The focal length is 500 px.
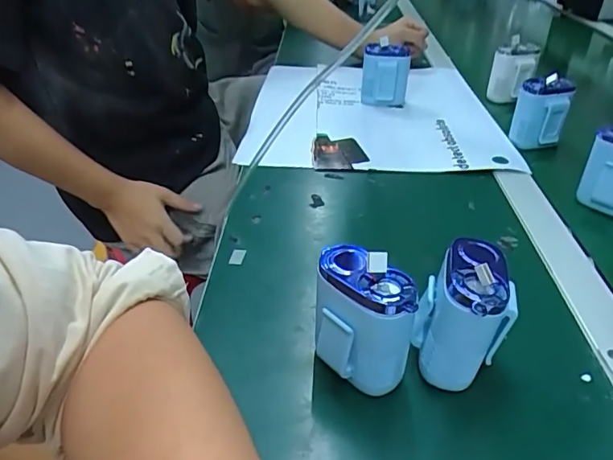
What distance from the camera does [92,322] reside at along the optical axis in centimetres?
28.3

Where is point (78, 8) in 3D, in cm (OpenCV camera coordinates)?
(-30.0, -29.2, 65.5)

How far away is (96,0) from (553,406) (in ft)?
2.268

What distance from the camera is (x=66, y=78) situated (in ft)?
2.288

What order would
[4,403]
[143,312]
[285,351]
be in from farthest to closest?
[285,351], [143,312], [4,403]

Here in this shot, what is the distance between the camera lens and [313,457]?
29.5 centimetres

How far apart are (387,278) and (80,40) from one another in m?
0.601

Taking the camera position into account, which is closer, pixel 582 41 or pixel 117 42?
pixel 117 42

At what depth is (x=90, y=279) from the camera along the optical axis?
0.970 ft

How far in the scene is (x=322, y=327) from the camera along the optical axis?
1.058 ft

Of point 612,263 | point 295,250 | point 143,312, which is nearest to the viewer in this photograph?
point 143,312

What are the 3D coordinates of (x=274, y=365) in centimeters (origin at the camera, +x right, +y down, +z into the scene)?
(-2.3, 9.6, 35.3)

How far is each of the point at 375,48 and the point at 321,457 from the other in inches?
22.52

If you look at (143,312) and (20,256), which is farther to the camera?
(143,312)

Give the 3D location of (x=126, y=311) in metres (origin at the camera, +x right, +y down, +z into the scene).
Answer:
(-0.104, 0.047, 0.289)

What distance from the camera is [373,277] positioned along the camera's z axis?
0.993 ft

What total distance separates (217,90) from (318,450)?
2.779 feet

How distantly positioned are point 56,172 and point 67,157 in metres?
0.028

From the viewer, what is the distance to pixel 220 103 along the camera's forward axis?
1044 millimetres

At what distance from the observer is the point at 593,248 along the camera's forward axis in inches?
21.51

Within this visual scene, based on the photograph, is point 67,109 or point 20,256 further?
point 67,109

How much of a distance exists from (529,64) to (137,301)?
674mm

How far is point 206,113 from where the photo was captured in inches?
35.94
